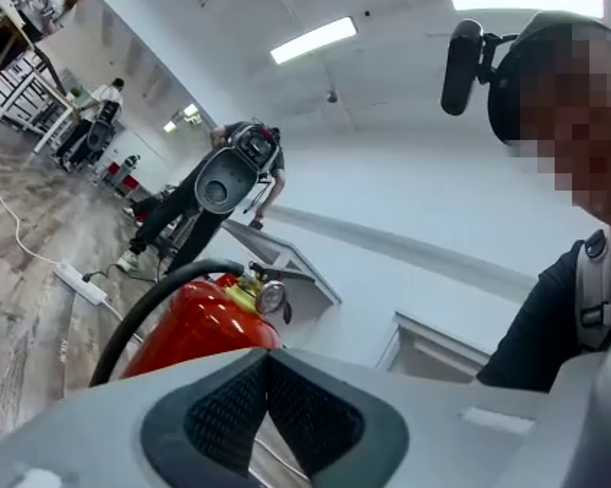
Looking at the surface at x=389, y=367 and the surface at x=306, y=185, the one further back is the surface at x=306, y=185.
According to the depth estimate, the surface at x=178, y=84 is 2.55 meters from the camera.
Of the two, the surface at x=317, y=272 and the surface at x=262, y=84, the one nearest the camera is the surface at x=317, y=272.
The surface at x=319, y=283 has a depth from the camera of 1.63 meters.
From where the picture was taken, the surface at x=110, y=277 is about 0.82 meters away.
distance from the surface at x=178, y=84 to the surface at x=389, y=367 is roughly 4.38 meters
